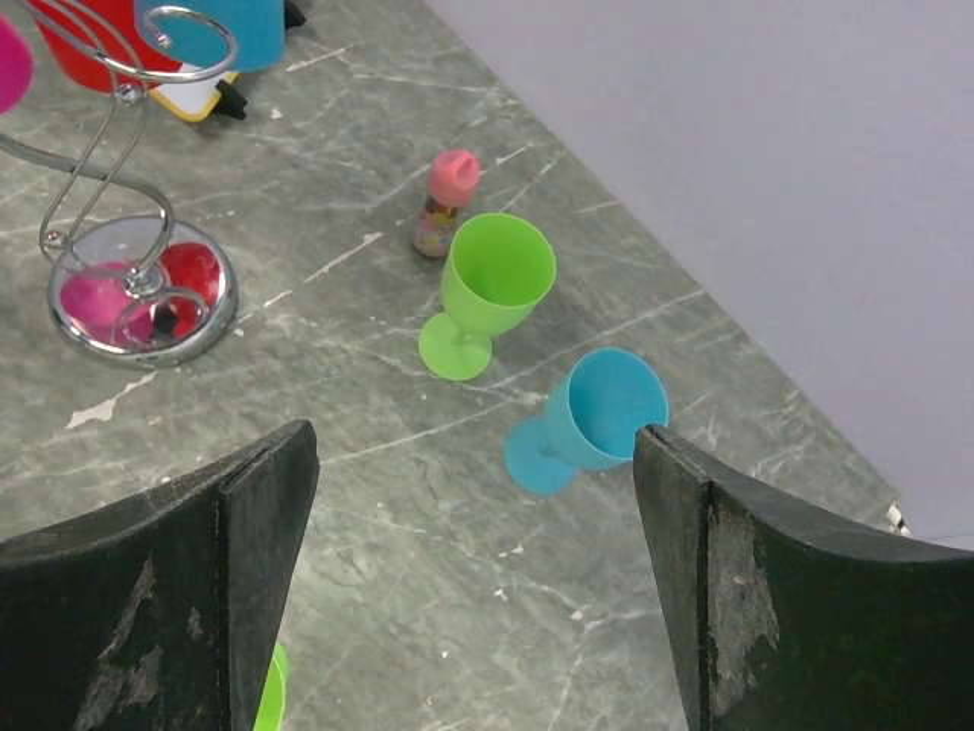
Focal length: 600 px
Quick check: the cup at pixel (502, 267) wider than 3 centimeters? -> Yes.
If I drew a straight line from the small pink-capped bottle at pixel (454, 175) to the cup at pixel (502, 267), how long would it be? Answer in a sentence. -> The direct distance between the small pink-capped bottle at pixel (454, 175) and the cup at pixel (502, 267) works out to 9.1 centimeters.
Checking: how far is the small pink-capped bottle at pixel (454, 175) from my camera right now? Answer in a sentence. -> The small pink-capped bottle at pixel (454, 175) is at a depth of 51.5 centimeters.
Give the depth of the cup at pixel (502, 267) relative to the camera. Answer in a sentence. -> Measured from the camera, the cup at pixel (502, 267) is 50.5 centimeters away.
